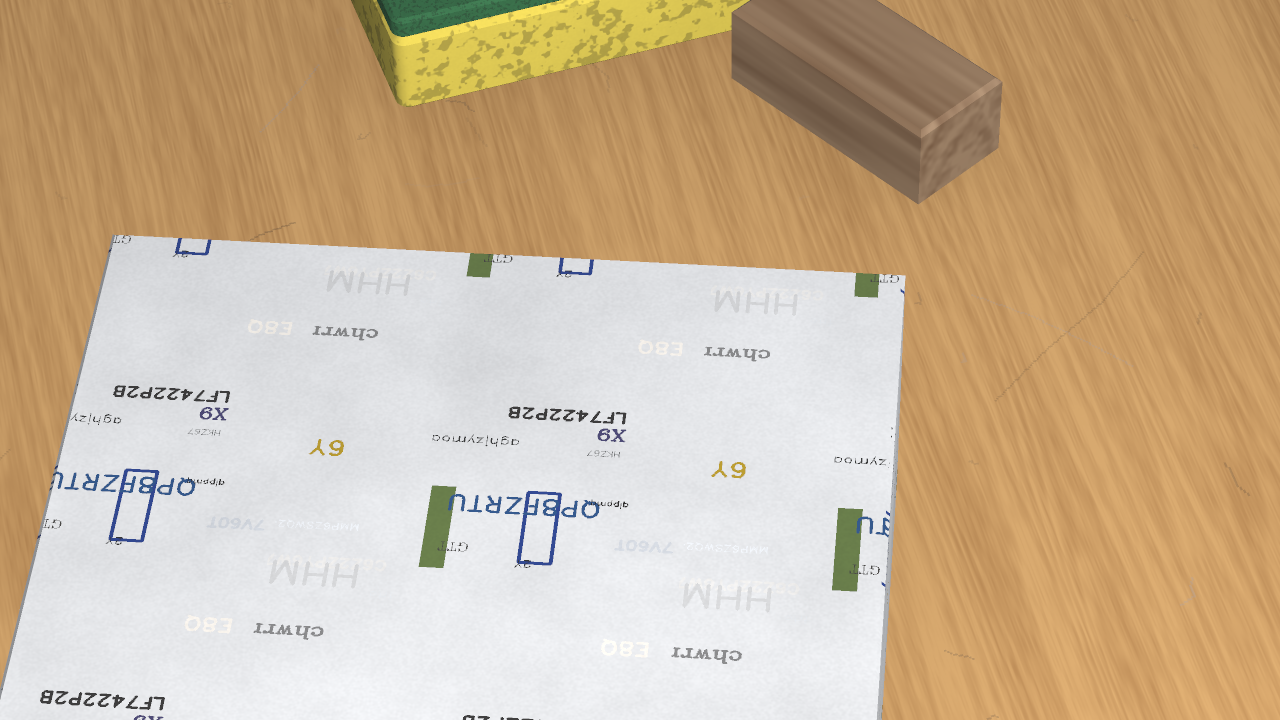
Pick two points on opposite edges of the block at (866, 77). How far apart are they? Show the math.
Real size ≈ 3.5 cm
Endpoints: (824, 140), (905, 19)
Size in pixels = √((905 − 824)² + (140 − 19)²) = 146 px
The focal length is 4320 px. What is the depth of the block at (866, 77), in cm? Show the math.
Distance from the camera = focal length × real size / size in pixels = 4320 × 3.5 / 146 = 103.6 cm
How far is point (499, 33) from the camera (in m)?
1.045
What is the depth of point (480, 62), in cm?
105.0
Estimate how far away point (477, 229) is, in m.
1.025
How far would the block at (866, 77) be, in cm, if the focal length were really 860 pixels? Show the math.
Distance from the camera = focal length × real size / size in pixels = 860 × 3.5 / 146 = 20.6 cm
